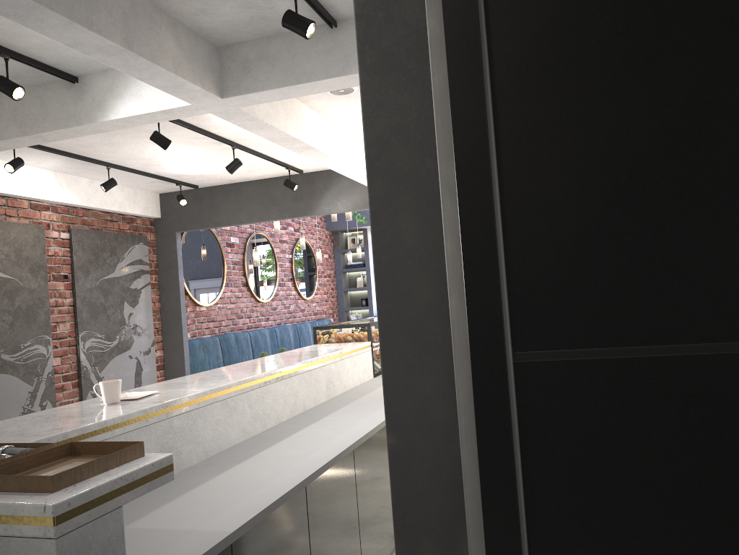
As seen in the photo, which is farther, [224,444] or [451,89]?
[224,444]

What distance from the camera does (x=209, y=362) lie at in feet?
28.2

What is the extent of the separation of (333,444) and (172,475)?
137cm

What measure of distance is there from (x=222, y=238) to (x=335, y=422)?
6.56 meters

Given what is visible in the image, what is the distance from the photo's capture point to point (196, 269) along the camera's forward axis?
8792 mm

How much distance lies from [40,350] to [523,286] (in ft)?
20.2

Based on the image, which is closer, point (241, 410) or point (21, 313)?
point (241, 410)

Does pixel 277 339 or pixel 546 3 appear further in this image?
pixel 277 339

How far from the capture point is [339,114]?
5.17 meters

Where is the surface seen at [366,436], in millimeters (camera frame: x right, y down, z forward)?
(-16, 746, 3119)

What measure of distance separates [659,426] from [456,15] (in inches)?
27.0

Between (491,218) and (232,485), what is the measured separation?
5.87 ft

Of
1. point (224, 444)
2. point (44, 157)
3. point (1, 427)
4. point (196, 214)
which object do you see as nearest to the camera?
point (1, 427)

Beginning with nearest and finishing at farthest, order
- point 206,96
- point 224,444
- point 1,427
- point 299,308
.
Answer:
point 1,427 < point 224,444 < point 206,96 < point 299,308

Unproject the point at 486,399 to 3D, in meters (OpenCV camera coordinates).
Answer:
(0.18, 0.18, 0.98)

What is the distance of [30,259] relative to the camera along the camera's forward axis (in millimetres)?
6073

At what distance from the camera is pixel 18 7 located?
2.41 metres

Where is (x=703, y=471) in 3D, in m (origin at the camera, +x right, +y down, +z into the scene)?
(0.47, 0.27, 0.90)

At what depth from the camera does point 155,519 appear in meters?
2.07

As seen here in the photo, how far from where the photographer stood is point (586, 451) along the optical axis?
95 centimetres

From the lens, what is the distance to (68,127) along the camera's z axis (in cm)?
397

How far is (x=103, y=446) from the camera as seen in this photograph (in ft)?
5.51

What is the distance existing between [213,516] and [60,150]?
458 centimetres
